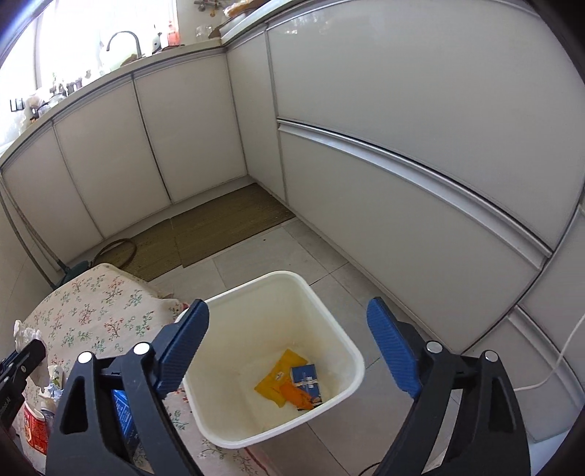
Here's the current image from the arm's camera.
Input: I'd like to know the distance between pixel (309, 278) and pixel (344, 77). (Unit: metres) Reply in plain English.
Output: ~0.558 m
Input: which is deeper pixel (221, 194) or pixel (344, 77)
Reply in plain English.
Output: Pixel (221, 194) is farther.
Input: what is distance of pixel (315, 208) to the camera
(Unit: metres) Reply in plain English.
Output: Looks like 0.679 m.
